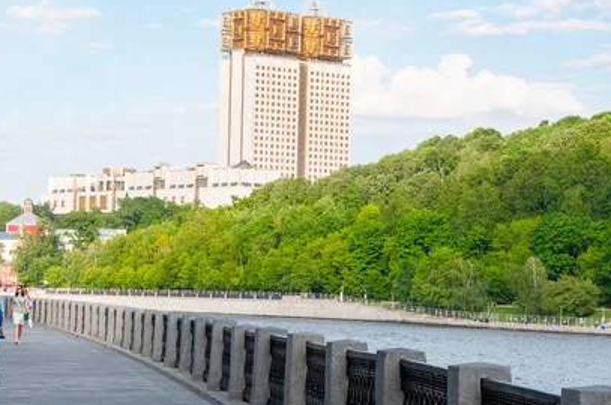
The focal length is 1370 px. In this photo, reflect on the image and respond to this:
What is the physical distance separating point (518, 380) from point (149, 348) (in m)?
35.2

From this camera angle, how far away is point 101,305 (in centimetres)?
4474

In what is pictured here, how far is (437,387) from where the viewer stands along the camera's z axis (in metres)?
11.1

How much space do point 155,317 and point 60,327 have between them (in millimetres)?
25428

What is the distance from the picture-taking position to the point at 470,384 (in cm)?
1014

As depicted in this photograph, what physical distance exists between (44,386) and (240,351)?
4.34 metres

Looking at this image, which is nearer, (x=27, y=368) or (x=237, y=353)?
(x=237, y=353)

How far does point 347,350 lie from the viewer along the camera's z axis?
14.4 m

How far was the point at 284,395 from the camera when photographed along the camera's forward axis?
1675cm

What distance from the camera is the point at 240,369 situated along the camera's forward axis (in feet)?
67.1

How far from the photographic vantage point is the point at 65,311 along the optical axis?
55.0m

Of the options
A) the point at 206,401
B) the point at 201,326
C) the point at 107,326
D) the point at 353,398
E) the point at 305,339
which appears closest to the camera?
the point at 353,398

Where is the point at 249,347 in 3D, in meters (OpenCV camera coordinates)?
(-0.81, 2.12, 20.12)

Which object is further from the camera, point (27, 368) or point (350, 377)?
point (27, 368)

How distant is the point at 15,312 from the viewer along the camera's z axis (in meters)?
41.6

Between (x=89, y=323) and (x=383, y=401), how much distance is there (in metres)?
36.2

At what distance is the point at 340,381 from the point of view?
14.3 meters

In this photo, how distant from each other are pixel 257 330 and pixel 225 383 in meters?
3.24

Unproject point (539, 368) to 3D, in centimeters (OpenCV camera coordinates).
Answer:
(1341, 950, 7866)

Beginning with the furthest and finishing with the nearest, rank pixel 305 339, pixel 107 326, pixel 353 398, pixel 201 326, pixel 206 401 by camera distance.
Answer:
pixel 107 326 → pixel 201 326 → pixel 206 401 → pixel 305 339 → pixel 353 398

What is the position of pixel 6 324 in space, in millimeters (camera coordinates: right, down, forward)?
(-12716, 5208, 58587)

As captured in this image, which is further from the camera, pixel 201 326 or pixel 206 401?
pixel 201 326

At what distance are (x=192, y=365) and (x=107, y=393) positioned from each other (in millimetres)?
3767
